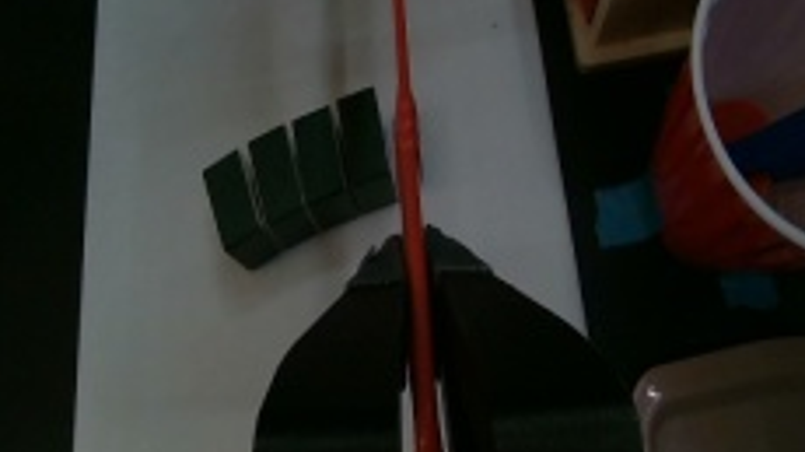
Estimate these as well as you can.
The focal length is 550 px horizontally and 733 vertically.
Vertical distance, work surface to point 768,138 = 5.9 centimeters.
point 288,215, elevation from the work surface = 3.8 centimeters.
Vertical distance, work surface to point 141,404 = 0.0 centimeters.
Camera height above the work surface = 28.5 centimeters.
